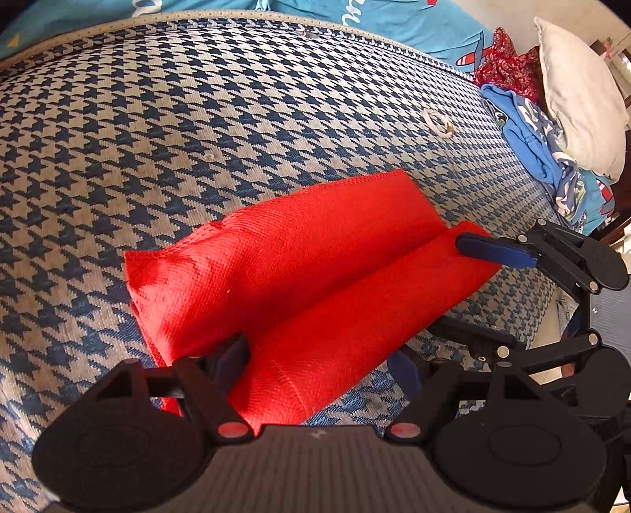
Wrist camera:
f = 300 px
Measure the houndstooth mattress at pixel [197, 118] to the red shopping bag at pixel [299, 268], straight line. I need it in centimetres.
=> Roughly 14.9 centimeters in a straight line.
Measure the point at [552, 232] to the point at [272, 395], straight line. I need it in centimetres.
=> Roughly 20.7 centimeters in a straight line.
Measure the point at [215, 52] to the point at [545, 143], straight line. I need it in centimetres.
=> Roughly 66.5 centimeters in a straight line.
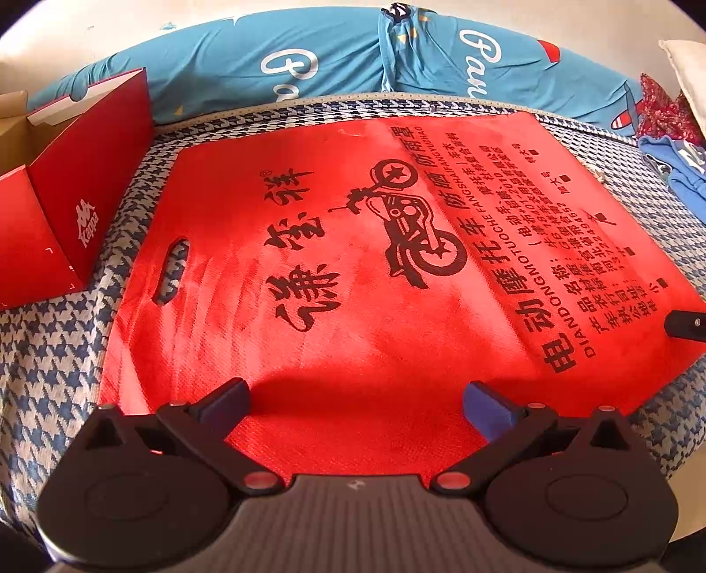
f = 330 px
Measure the red shopping bag at pixel [353, 273] to the point at [237, 397], straight line. I need it in centimetres.
=> Roughly 10.7 centimeters in a straight line.
Measure the point at [615, 258] to the point at [483, 249], straight line. I need it in centimetres.
=> Roughly 13.5 centimeters in a straight line.
Measure the point at [162, 250] to the point at [187, 436], straight line. I need it in centimetres.
=> Roughly 19.0 centimeters in a straight line.
